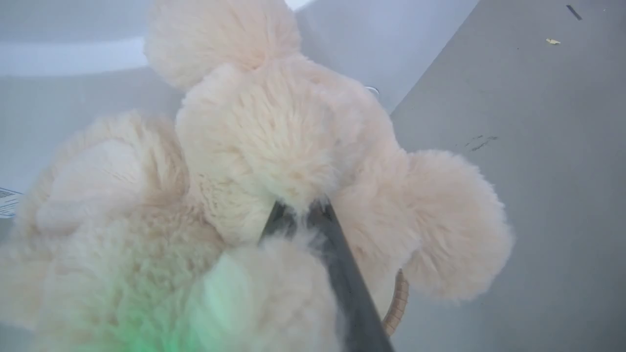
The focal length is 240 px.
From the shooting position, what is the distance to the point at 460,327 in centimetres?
34.3

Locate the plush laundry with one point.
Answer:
[283, 132]

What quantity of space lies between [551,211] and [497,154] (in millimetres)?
140

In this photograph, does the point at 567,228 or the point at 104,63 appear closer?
the point at 104,63

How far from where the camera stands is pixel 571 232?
1.338ft

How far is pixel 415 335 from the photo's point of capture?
1.104ft

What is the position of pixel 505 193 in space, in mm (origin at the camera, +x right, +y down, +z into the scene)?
(366, 44, 428)

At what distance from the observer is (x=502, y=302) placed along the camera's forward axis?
0.358 meters

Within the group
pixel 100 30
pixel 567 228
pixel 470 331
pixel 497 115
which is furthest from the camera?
pixel 497 115

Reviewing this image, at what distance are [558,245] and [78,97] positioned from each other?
697 millimetres

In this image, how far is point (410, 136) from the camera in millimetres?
456

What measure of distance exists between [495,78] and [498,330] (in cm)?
50.3

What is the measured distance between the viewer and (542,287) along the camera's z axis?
0.369 m

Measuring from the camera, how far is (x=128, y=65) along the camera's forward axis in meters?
0.176

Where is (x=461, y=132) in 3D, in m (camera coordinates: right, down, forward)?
(0.307, -0.076, 0.470)

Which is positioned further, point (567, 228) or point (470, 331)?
point (567, 228)

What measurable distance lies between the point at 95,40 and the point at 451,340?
1.732 feet

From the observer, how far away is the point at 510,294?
0.363 m
